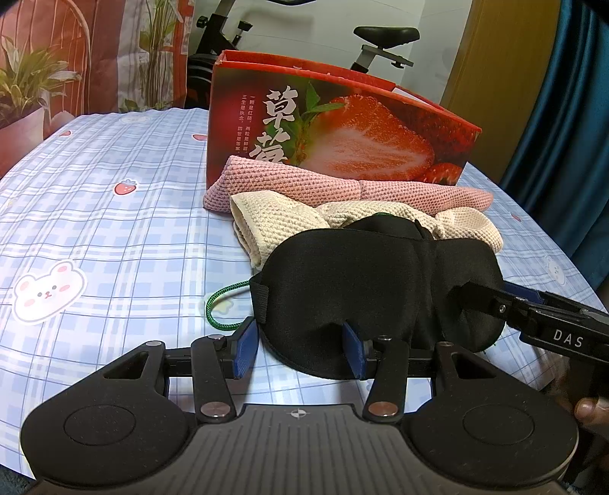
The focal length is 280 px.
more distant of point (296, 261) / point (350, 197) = Point (350, 197).
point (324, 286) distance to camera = 0.157 m.
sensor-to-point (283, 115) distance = 0.225 m.
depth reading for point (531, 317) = 0.130 m.
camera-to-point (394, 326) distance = 0.159 m.
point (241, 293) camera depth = 0.185 m.
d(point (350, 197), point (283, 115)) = 0.094 m.
